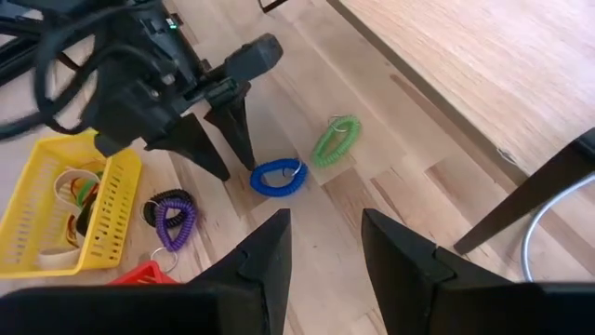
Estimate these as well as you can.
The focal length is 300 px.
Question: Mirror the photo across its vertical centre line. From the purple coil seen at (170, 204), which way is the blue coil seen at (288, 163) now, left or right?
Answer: left

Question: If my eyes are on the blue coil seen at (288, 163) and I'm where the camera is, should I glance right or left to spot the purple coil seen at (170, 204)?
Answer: left

